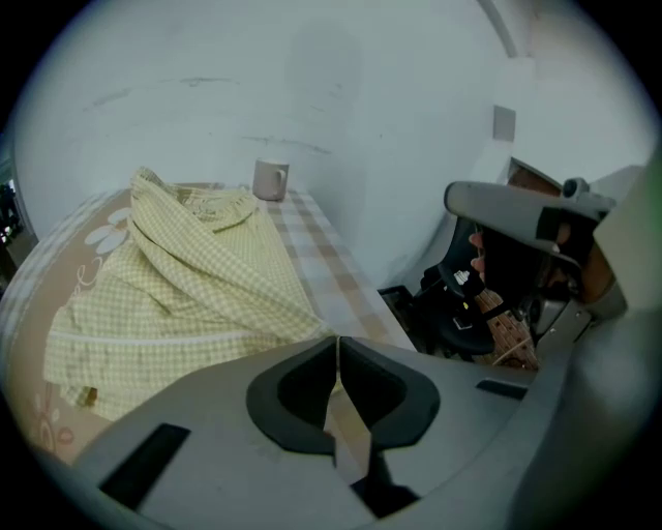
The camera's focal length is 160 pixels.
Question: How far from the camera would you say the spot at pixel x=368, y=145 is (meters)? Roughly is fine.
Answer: 0.46 m

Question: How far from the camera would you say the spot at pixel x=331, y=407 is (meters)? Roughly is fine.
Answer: 0.10 m

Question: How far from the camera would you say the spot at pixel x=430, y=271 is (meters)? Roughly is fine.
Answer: 0.88 m

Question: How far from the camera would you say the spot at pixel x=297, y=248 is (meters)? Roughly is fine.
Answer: 0.24 m

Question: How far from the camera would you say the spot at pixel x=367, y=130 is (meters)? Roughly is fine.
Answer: 0.42 m

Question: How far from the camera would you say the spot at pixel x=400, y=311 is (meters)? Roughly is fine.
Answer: 1.18 m

